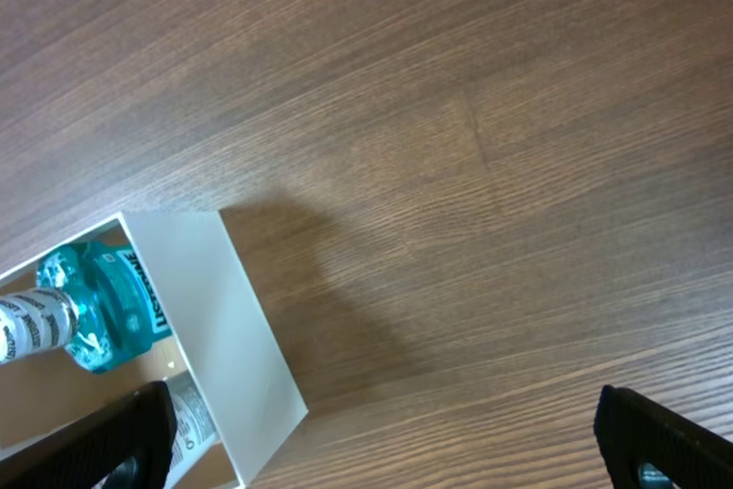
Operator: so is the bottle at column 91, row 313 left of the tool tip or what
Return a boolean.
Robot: true
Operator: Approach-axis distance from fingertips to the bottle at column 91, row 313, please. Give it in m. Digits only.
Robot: 0.125
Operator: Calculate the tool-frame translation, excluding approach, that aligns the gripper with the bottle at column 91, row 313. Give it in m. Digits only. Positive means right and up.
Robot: (-0.165, -0.061)
